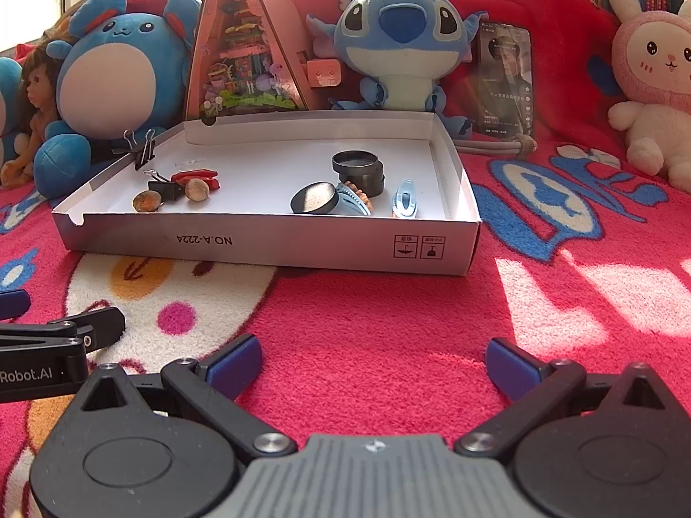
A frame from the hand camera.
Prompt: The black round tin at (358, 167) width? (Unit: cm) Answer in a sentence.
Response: The width of the black round tin at (358, 167) is 4.3 centimeters.

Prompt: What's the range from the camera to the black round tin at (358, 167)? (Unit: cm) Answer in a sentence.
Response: Relative to the camera, the black round tin at (358, 167) sits at a depth of 24.4 centimeters.

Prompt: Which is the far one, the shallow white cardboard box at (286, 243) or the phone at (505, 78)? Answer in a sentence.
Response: Of the shallow white cardboard box at (286, 243) and the phone at (505, 78), the more remote from the camera is the phone.

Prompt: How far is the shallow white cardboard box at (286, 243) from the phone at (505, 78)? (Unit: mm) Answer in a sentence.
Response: From the shallow white cardboard box at (286, 243) to the phone at (505, 78) it is 374 millimeters.

